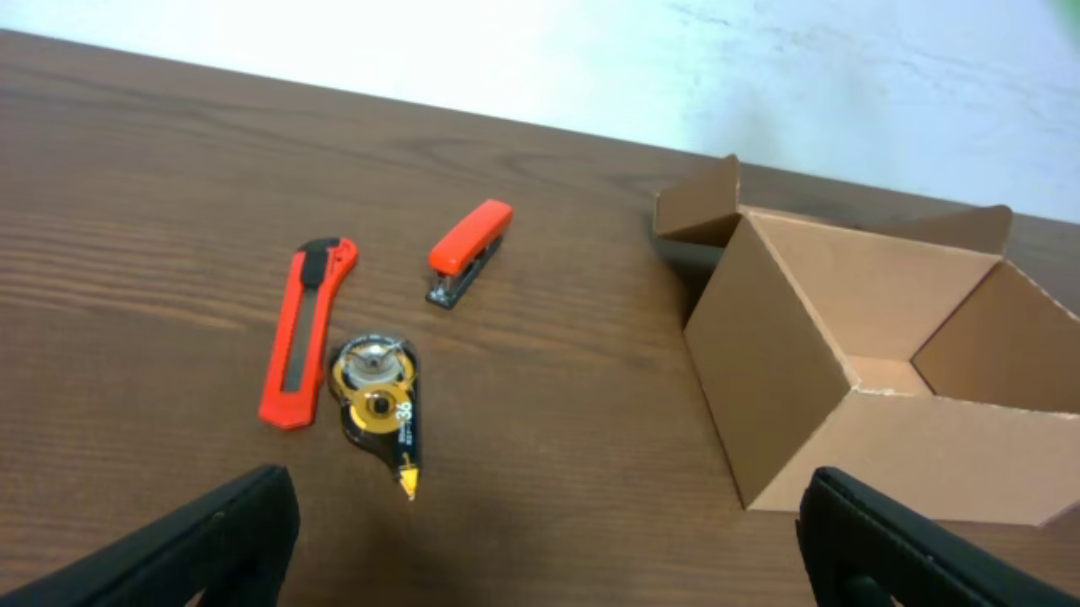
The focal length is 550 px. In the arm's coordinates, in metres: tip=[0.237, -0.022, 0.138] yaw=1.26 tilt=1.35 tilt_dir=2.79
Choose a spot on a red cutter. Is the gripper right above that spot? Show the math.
Red cutter: at (324, 260)
Going straight down, the gripper lands: below the image
Error right in the image: about -0.111 m
Error up in the image: about 0.229 m
Image right, in the arm's axes = (cos(yaw), sin(yaw)) = (cos(1.26), sin(1.26)) = (0.306, 0.952)
Image up, in the arm's axes = (-sin(yaw), cos(yaw)) = (-0.952, 0.306)
Move = error right * image right + error up * image up = -0.111 * (0.306, 0.952) + 0.229 * (-0.952, 0.306) = (-0.252, -0.036) m
Goal = tip + move = (0.237, -0.022) + (-0.252, -0.036) = (-0.015, -0.058) m
Distance to move = sqrt((-0.252)^2 + (-0.036)^2) = 0.255 m
Lined up (within 0.02 m)? 0.255 >= 0.02, so no
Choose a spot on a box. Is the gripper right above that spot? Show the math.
Box: at (886, 348)
Going straight down, the gripper lands: below the image
Error right in the image: about 0.282 m
Error up in the image: about 0.234 m
Image right, in the arm's axes = (cos(yaw), sin(yaw)) = (cos(1.26), sin(1.26)) = (0.306, 0.952)
Image up, in the arm's axes = (-sin(yaw), cos(yaw)) = (-0.952, 0.306)
Move = error right * image right + error up * image up = 0.282 * (0.306, 0.952) + 0.234 * (-0.952, 0.306) = (-0.136, 0.340) m
Goal = tip + move = (0.237, -0.022) + (-0.136, 0.340) = (0.101, 0.318) m
Distance to move = sqrt((-0.136)^2 + 0.340^2) = 0.366 m
Lined up (within 0.02 m)? 0.366 >= 0.02, so no
